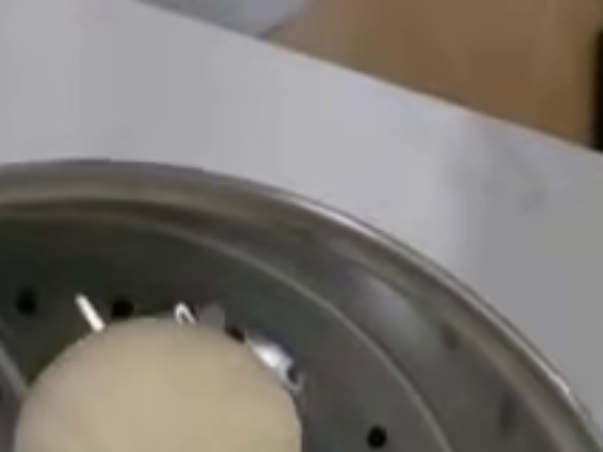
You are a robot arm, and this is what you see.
[request] Point (177, 160) — depth? Measure in m. Just the number.
[reply] 0.426
[request] Which is nearer to us in this shot, point (399, 129) or point (507, 416)?
[reply] point (507, 416)
[request] What's the depth to point (274, 342)? Measure in m. Just the number.
[reply] 0.282
